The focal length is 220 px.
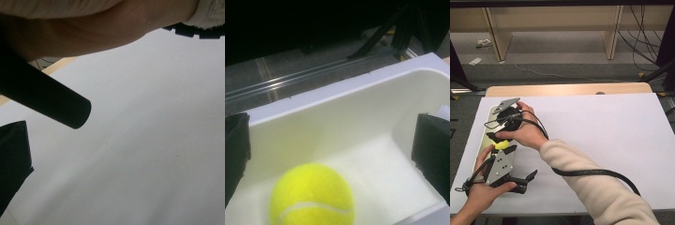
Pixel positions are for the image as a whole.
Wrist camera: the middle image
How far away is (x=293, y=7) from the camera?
3.141ft

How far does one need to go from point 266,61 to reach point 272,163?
4.220 feet

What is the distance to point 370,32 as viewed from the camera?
152.0 centimetres

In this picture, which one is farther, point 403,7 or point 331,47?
point 331,47

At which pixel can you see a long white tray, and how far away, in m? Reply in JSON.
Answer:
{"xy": [380, 96], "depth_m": 0.190}

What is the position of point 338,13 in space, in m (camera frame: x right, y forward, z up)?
(0.003, 1.109, 0.510)

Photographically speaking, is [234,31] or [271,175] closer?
[271,175]

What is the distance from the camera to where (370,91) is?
179 millimetres

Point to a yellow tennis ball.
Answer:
(313, 199)

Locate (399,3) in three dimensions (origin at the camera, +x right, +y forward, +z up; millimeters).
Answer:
(337, 1229, 605)

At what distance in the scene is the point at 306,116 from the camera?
16.2cm

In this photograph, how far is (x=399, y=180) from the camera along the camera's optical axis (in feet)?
0.739

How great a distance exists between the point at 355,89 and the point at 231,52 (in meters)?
1.012

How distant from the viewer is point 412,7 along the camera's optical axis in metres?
1.216

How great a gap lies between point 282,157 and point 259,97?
3.458 feet

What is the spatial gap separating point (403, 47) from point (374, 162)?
1.342 metres

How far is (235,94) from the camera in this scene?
1.129m

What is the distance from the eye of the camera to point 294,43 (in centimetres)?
113.2

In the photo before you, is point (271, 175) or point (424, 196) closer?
point (271, 175)
